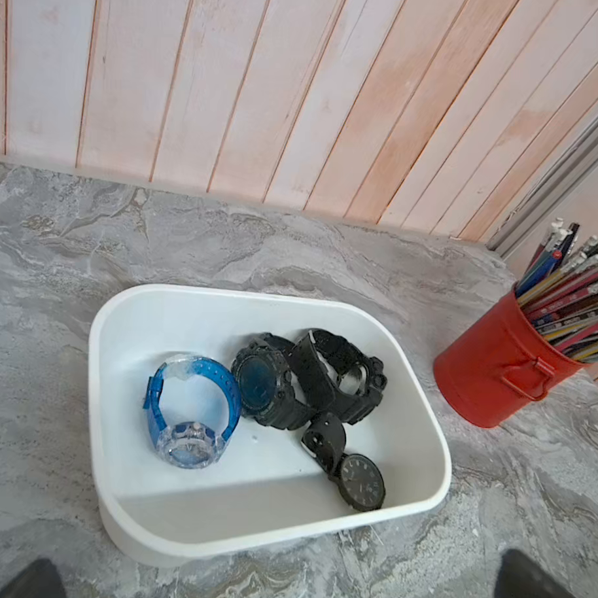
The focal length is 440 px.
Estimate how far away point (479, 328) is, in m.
0.427
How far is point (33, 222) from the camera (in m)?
0.364
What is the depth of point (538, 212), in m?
0.705
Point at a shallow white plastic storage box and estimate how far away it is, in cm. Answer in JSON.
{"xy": [178, 515], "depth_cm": 27.1}
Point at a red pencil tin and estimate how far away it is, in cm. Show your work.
Position in the image: (496, 370)
Edges: (457, 410), (540, 335)
Size in pixels = √((540 - 457)² + (410 - 335)²) = 112 px
Real size ≈ 10.7 cm
Distance = focal length · real size / size in pixels = 440 · 10.7 / 112 = 42.0 cm
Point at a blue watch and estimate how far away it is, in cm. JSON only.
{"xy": [187, 443], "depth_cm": 27.1}
